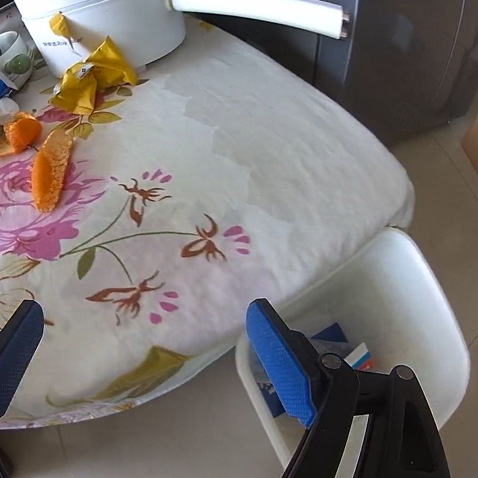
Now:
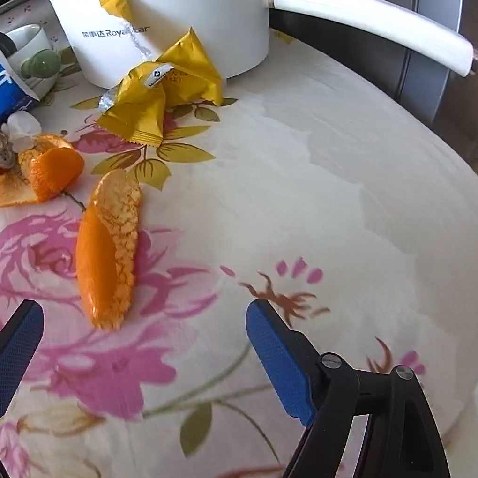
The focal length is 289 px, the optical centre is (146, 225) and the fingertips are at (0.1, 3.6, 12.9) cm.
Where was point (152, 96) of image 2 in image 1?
[85, 83]
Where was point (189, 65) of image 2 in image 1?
[107, 62]
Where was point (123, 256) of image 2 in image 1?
[59, 176]
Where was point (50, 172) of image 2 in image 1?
[20, 134]
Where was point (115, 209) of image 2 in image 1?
[58, 152]
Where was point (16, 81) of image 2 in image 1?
[1, 78]
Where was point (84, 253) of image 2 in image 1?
[34, 172]
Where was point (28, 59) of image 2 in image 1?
[9, 61]
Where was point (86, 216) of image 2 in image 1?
[38, 154]
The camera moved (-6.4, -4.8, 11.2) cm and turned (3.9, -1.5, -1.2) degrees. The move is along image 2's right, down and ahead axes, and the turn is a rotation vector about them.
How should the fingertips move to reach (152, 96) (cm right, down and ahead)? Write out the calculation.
Match in image 1: (85, 83)
Lens distortion: too large to triangulate
Depth by eye ≈ 20.1 cm
Right of the camera ≈ 0.5 cm
Down from the camera ≈ -9.6 cm
From the fingertips = (right, down, depth) - fingertips = (0.5, -9.6, 20.1) - (0.1, 3.6, 12.9) = (0.4, -13.2, 7.2) cm
Is that point where the fingertips would close? no
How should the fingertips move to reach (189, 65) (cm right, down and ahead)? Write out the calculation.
Match in image 1: (107, 62)
Lens distortion: too large to triangulate
Depth by eye ≈ 18.5 cm
Right of the camera ≈ 3.2 cm
Down from the camera ≈ -11.6 cm
From the fingertips = (right, down, depth) - fingertips = (3.2, -11.6, 18.5) - (0.1, 3.6, 12.9) = (3.1, -15.2, 5.6) cm
Is that point where the fingertips would close? no
